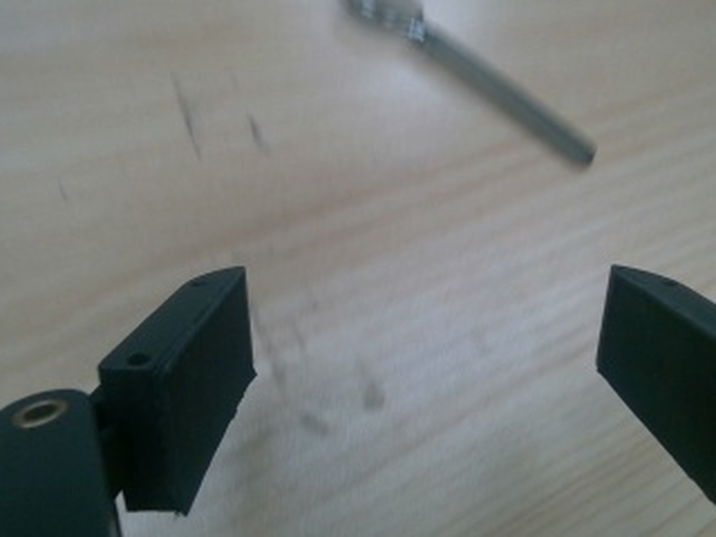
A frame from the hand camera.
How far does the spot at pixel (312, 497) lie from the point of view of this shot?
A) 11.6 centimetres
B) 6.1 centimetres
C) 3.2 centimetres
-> A)
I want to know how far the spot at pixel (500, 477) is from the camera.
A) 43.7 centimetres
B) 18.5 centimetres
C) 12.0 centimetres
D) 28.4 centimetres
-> C)
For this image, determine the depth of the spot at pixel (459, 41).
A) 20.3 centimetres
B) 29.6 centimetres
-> A)
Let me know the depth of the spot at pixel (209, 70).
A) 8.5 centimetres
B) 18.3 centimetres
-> B)
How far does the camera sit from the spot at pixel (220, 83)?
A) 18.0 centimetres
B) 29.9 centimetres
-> A)
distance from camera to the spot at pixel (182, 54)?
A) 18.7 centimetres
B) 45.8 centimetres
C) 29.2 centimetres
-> A)
